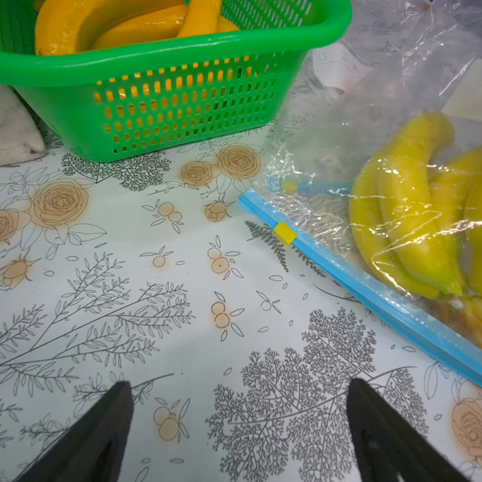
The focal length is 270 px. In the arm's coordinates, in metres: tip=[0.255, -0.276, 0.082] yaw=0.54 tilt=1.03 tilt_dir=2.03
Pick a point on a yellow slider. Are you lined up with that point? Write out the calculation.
Yellow slider: pixel (285, 233)
Spot straight below the gripper: (219, 402)
Gap right in the image ≈ 0.041 m
Gap up in the image ≈ 0.096 m
Image right, in the arm's axes = (cos(yaw), sin(yaw)) = (cos(0.54), sin(0.54)) = (0.858, 0.514)
Image up, in the arm's axes = (-sin(yaw), cos(yaw)) = (-0.514, 0.858)
Move = gap right * image right + gap up * image up = 0.041 * (0.858, 0.514) + 0.096 * (-0.514, 0.858) = (-0.014, 0.103) m
New position = tip + move = (0.255, -0.276) + (-0.014, 0.103) = (0.241, -0.173) m
Distance to move = sqrt((-0.014)^2 + 0.103^2) = 0.104 m
Lined up (within 0.02 m)? 0.104 >= 0.02, so no
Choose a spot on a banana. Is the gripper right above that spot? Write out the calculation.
Banana: pixel (405, 217)
Spot straight below the gripper: (219, 402)
Gap right in the image ≈ 0.112 m
Gap up in the image ≈ 0.095 m
Image right, in the arm's axes = (cos(yaw), sin(yaw)) = (cos(0.54), sin(0.54)) = (0.858, 0.514)
Image up, in the arm's axes = (-sin(yaw), cos(yaw)) = (-0.514, 0.858)
Move = gap right * image right + gap up * image up = 0.112 * (0.858, 0.514) + 0.095 * (-0.514, 0.858) = (0.047, 0.139) m
New position = tip + move = (0.255, -0.276) + (0.047, 0.139) = (0.302, -0.137) m
Distance to move = sqrt(0.047^2 + 0.139^2) = 0.147 m
Lined up (within 0.02 m)? 0.147 >= 0.02, so no
